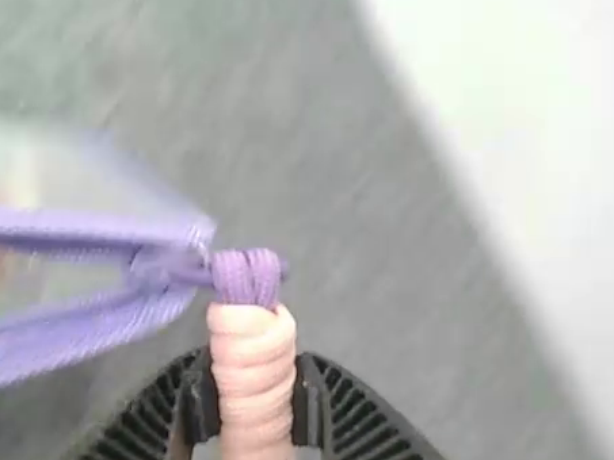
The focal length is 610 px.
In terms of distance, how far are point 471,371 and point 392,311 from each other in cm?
7.1

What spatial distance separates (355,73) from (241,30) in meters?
0.096

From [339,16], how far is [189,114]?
175 mm

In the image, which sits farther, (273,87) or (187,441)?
(273,87)

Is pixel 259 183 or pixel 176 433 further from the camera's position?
pixel 259 183

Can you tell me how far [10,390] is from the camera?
285 millimetres

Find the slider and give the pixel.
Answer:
(168, 268)

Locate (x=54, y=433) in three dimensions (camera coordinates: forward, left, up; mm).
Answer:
(288, 121, -98)

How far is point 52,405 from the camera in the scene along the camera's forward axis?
0.293 meters

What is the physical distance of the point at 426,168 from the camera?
1.590 feet

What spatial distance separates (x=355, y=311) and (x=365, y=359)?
0.104 feet

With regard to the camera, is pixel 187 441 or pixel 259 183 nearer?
pixel 187 441

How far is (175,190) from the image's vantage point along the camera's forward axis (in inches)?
14.86

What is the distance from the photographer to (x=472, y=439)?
0.410 m

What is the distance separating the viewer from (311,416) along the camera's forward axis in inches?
4.43

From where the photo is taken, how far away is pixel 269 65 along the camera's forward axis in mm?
461

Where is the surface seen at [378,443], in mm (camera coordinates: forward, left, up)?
(100, -12, -35)

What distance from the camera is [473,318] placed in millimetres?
451
